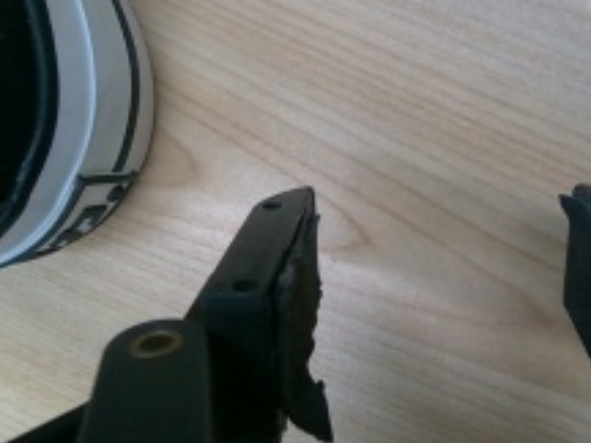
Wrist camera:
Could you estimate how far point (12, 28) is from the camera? 100mm.
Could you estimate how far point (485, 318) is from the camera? 119mm.
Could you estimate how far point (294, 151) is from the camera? 126mm.
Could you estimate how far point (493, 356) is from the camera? 119mm.
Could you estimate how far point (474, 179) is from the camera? 116mm.
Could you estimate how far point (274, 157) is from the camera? 127mm.
